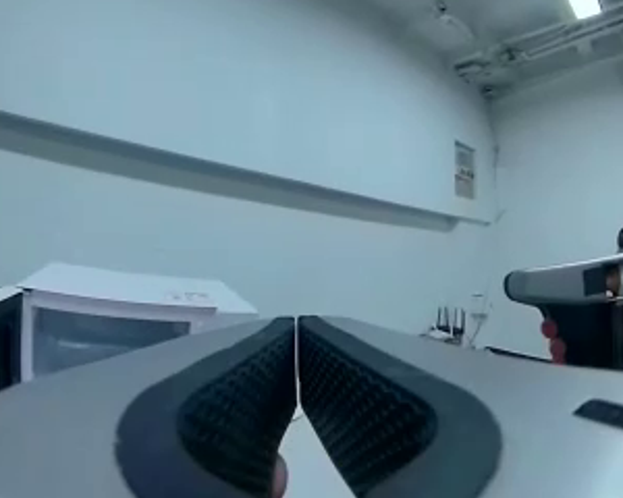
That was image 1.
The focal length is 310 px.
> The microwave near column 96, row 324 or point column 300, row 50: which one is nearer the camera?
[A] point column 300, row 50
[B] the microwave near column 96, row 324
[B] the microwave near column 96, row 324
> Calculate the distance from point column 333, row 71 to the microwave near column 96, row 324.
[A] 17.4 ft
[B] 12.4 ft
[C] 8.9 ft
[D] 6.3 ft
[D] 6.3 ft
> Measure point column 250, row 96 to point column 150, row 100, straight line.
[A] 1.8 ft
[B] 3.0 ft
[A] 1.8 ft
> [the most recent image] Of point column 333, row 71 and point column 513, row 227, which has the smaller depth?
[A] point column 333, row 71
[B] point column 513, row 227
[A] point column 333, row 71
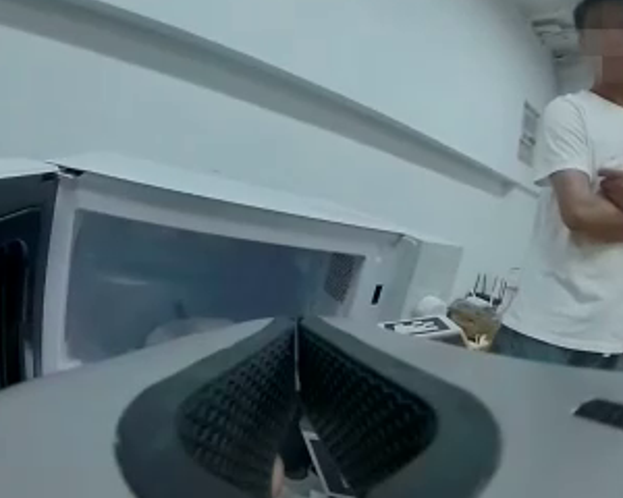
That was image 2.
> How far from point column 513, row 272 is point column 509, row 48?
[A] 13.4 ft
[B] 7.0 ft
[B] 7.0 ft
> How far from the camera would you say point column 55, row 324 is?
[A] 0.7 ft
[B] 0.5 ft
[A] 0.7 ft
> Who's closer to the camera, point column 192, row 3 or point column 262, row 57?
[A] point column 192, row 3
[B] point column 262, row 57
[A] point column 192, row 3
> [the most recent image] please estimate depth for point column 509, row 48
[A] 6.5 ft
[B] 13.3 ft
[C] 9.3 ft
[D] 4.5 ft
[A] 6.5 ft
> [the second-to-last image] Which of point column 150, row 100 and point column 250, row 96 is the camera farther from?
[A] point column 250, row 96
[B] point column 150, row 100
[A] point column 250, row 96
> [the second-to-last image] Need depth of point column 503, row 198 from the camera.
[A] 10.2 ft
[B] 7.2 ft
[A] 10.2 ft
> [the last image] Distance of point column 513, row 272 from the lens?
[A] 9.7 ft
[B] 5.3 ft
[A] 9.7 ft
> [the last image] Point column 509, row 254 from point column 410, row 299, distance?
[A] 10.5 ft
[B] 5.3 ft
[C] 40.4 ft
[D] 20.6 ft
[A] 10.5 ft
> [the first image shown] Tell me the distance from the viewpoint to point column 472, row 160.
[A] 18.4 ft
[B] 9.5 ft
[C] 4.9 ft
[B] 9.5 ft
